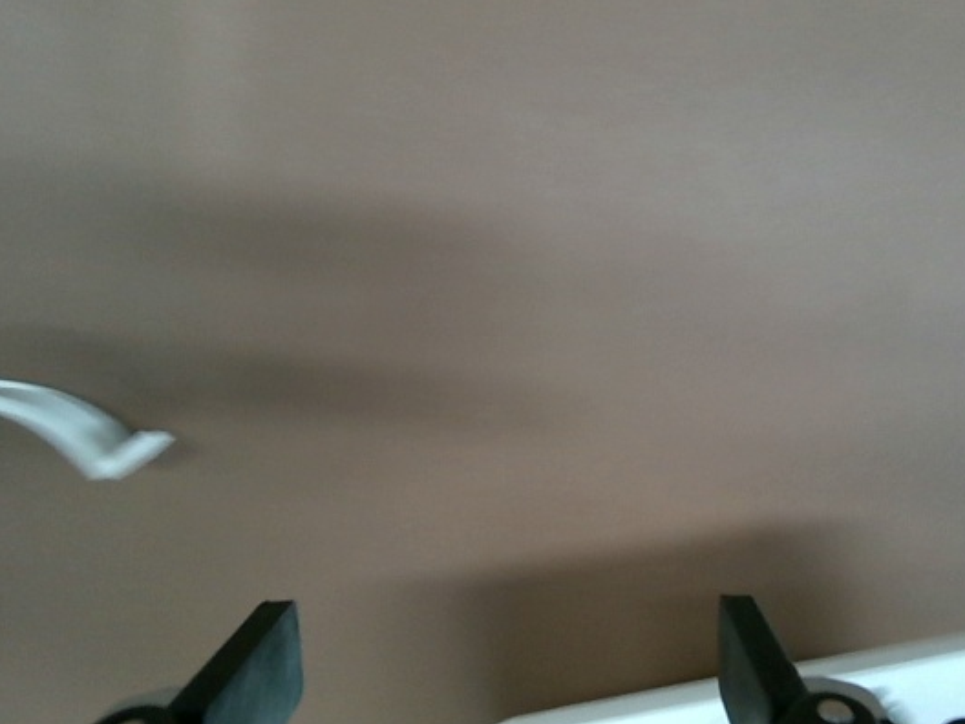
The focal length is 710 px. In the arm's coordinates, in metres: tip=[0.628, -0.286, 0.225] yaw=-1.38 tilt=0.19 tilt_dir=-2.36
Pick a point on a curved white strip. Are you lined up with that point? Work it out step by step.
Curved white strip: at (86, 436)
Going straight down, the gripper lands at: (493, 356)
Offset right in the picture ≈ -0.211 m
Offset up in the picture ≈ -0.031 m
Picture right, in the arm's axes = (cos(yaw), sin(yaw)) = (cos(-1.38), sin(-1.38)) = (0.190, -0.982)
Picture up, in the arm's axes = (-sin(yaw), cos(yaw)) = (0.982, 0.190)
Move = offset right · picture right + offset up · picture up = -0.211 · (0.190, -0.982) + (-0.031) · (0.982, 0.190) = (-0.071, 0.201) m
Goal = tip + move = (0.628, -0.286) + (-0.071, 0.201) = (0.557, -0.085) m
Length of the move = √((-0.071)² + 0.201²) = 0.213 m
Lined up (within 0.02 m)? 0.213 ≥ 0.02, so no
